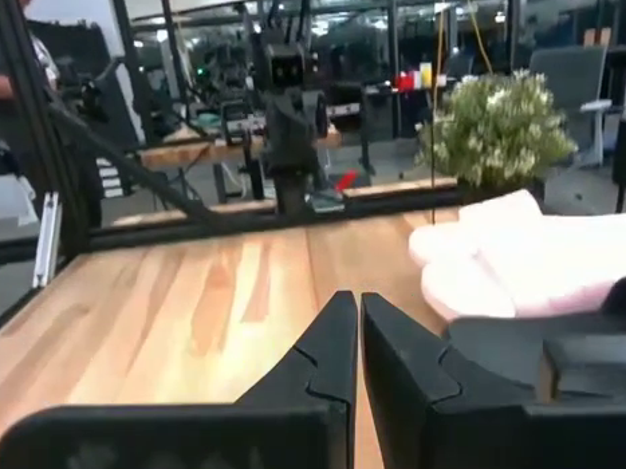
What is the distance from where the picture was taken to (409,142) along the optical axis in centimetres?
491.2

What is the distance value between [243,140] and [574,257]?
0.407 metres

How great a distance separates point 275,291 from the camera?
533 mm

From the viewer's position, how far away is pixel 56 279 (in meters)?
0.640

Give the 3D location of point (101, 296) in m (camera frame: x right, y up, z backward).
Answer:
(-0.274, -0.081, -0.571)

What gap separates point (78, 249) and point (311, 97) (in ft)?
1.527

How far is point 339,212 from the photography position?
2.427 ft

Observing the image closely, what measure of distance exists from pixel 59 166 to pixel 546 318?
68.6cm

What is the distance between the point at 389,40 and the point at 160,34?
97.16 inches

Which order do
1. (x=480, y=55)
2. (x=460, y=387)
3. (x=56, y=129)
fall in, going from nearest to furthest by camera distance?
(x=460, y=387) → (x=56, y=129) → (x=480, y=55)

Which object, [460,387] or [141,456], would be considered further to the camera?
[460,387]

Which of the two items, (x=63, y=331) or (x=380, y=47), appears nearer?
(x=63, y=331)

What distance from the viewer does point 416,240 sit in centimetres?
41.0

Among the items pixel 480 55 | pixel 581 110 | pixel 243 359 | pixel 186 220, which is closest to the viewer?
pixel 243 359

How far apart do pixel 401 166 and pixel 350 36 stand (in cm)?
151.7

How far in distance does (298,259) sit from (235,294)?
112mm

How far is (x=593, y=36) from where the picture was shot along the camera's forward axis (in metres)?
4.080

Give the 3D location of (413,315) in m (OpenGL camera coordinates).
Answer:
(0.104, -0.083, -0.447)

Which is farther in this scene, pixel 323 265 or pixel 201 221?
pixel 201 221

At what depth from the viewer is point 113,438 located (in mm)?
35

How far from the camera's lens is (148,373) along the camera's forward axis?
0.408 metres

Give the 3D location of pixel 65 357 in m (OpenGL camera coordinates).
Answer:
(-0.251, -0.124, -0.447)

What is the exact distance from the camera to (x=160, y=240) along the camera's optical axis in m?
0.736
